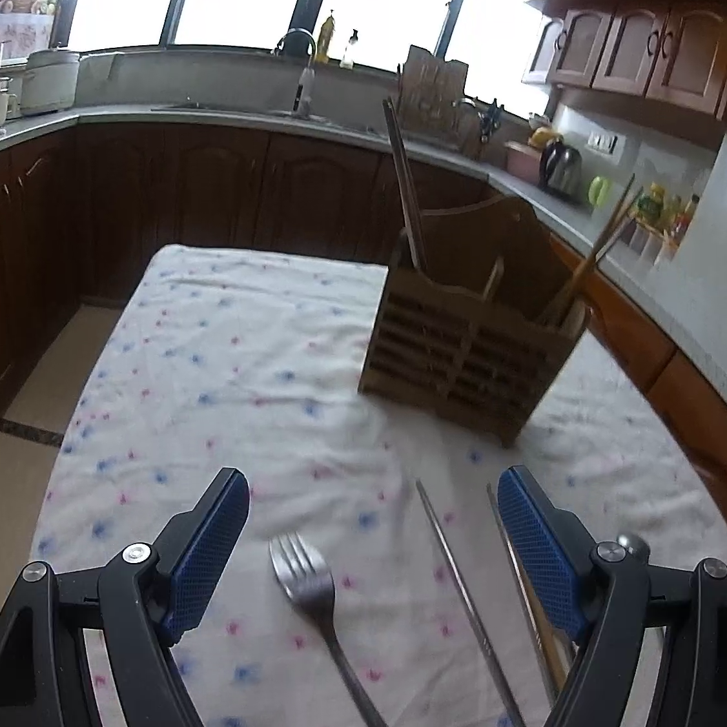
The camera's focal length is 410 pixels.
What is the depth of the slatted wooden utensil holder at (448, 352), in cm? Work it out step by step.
True size ≈ 16.3 cm
Edges: (379, 305), (558, 372)
Size in the image = √((558 - 379)² + (372 - 305)²) = 191 px
Distance = focal length × true size / size in the image = 410 × 16.3 / 191 = 35.0 cm
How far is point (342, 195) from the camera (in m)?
1.29
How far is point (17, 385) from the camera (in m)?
1.00
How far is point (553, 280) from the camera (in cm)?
33.9
